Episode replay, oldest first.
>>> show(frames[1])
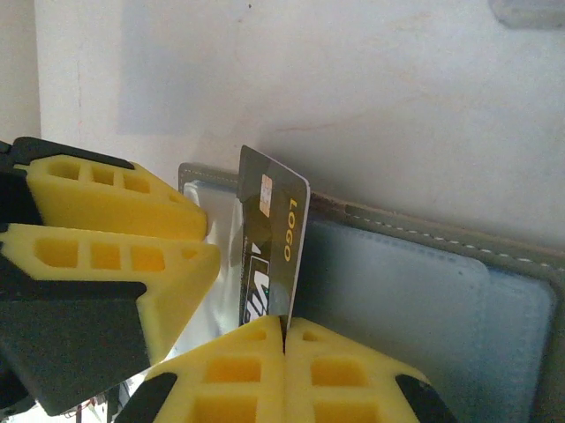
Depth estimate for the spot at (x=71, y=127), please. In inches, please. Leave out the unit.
13.2
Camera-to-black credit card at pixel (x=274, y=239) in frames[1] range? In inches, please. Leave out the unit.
3.6
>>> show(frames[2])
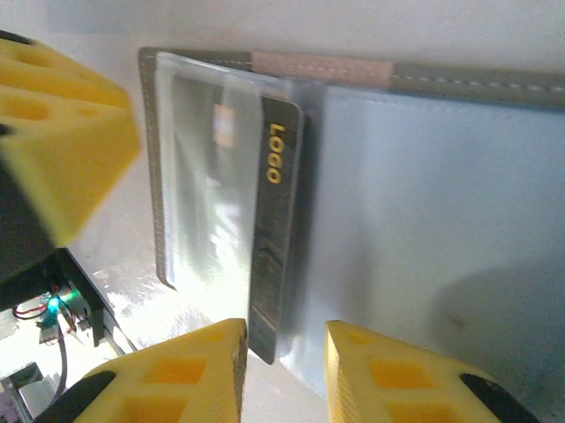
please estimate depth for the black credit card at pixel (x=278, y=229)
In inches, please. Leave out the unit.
4.0
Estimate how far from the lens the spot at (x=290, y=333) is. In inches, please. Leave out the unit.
4.9
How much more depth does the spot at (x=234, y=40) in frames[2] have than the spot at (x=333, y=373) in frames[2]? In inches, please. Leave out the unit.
0.9
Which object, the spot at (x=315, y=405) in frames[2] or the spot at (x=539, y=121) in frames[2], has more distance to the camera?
spot at (x=315, y=405) in frames[2]
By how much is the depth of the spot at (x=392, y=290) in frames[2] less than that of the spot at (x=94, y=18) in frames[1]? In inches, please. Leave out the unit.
6.3
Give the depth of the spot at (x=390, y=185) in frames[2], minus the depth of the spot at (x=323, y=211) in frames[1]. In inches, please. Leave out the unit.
-0.8
